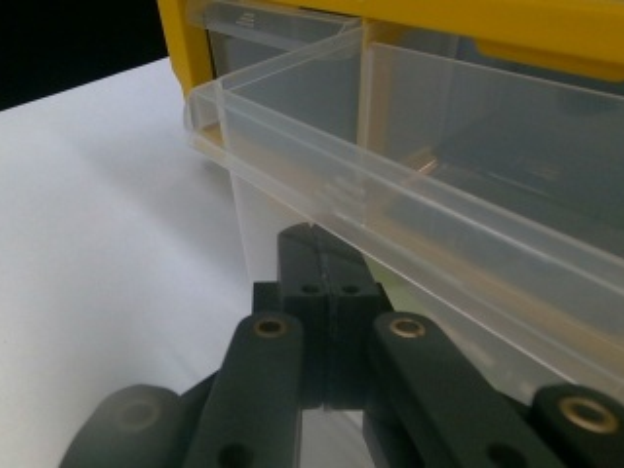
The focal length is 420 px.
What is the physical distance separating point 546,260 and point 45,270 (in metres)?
0.223

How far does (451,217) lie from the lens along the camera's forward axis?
7.3 cm

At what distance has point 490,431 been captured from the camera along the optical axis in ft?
0.177

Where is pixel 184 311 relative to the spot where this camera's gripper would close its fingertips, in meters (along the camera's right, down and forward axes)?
(-0.056, 0.026, 0.072)

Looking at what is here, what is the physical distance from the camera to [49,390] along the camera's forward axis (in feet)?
0.511

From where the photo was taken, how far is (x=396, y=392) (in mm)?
64

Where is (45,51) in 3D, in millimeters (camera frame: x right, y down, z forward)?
(-326, -224, 488)

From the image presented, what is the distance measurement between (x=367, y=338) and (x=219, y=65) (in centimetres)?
20.8

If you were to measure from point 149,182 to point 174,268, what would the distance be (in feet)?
0.285

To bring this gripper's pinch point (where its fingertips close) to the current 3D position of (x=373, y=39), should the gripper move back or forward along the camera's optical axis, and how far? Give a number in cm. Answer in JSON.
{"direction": "forward", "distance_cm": 3.4}

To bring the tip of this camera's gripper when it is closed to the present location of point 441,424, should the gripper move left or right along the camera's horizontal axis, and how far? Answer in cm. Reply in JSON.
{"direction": "right", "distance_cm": 1.8}

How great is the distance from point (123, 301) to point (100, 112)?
0.769 feet

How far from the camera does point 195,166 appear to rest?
278 mm

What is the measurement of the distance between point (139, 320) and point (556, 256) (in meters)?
0.166

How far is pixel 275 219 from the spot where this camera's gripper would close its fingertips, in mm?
17

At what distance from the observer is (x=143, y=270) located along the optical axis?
0.205 metres

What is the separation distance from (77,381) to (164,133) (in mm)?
210

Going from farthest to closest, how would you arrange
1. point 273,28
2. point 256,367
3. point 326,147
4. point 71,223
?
1. point 71,223
2. point 273,28
3. point 326,147
4. point 256,367

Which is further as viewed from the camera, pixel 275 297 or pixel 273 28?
pixel 273 28

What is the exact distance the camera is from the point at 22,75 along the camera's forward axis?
480mm

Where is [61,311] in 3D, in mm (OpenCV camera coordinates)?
(-116, 36, 186)

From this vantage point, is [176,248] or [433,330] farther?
[176,248]

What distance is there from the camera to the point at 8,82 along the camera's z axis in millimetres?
473

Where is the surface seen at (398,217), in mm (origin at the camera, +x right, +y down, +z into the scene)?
(16, -3, 80)

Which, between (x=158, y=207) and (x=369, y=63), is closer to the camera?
(x=369, y=63)

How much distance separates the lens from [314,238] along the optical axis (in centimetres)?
10.2

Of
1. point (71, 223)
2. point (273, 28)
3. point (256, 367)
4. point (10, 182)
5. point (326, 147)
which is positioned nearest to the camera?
point (256, 367)
